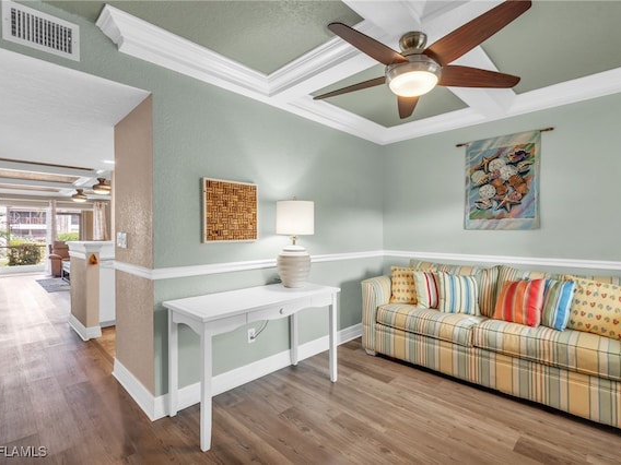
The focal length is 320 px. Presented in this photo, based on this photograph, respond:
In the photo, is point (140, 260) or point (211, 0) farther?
point (140, 260)

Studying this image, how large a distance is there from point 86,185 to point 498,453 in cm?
820

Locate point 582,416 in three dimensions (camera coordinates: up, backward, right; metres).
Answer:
(-1.17, -1.97, 1.73)

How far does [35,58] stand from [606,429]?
396 centimetres

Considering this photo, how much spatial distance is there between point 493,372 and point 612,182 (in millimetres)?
1848

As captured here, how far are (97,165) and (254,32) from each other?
373cm

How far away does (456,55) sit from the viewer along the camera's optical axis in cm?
162

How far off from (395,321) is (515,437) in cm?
117

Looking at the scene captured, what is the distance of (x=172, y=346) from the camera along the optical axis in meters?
2.12

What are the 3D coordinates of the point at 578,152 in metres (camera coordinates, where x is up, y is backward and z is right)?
(0.70, -2.68, 2.33)

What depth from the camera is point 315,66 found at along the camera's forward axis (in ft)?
7.34

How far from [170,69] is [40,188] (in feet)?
26.5

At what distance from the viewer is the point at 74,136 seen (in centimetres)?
314

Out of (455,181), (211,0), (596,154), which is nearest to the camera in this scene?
(211,0)

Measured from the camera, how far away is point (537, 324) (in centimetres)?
231

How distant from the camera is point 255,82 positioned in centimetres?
255

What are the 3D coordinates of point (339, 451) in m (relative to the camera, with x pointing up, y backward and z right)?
(-1.23, -1.79, 0.17)

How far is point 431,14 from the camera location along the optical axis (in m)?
1.68

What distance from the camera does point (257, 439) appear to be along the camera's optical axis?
1.91 meters

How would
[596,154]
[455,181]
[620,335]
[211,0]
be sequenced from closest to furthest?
[211,0], [620,335], [596,154], [455,181]

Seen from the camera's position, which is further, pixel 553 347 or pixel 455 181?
pixel 455 181

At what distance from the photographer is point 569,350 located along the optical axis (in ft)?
6.55

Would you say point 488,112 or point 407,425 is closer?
point 407,425
